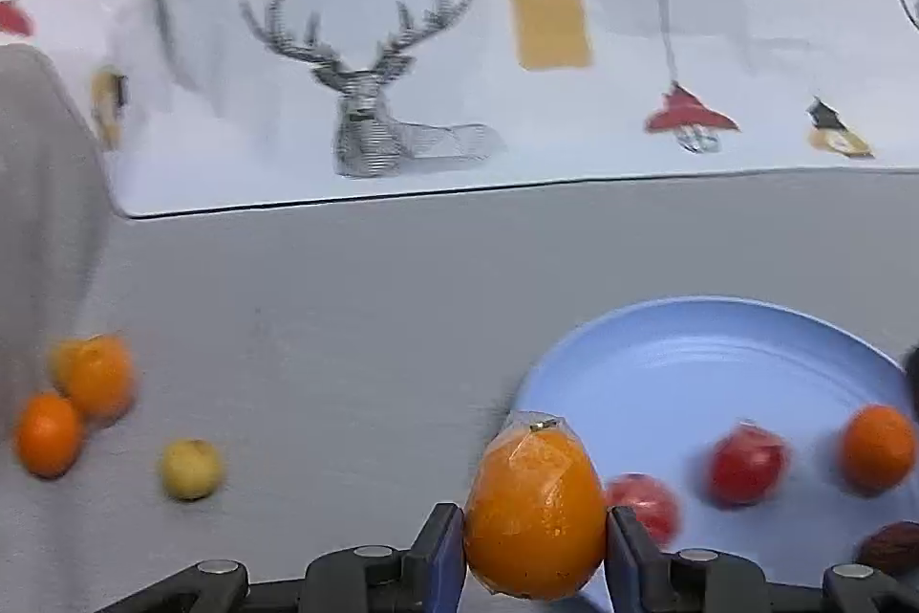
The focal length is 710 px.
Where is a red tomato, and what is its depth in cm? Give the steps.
Location: (748, 463)
Endpoints: (726, 505), (764, 430)
Span in the image = √((764 - 726)² + (505 - 430)²) = 84 px
Physical span ≈ 3.3 cm
Depth = focal length × physical span / span in the image = 710 × 3.3 / 84 = 27.9 cm
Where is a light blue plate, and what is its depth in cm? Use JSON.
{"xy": [652, 381], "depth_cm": 32.7}
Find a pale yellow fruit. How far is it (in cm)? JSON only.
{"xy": [190, 468], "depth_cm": 26.0}
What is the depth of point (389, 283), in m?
0.39
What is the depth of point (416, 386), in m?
0.33
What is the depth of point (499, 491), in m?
0.14
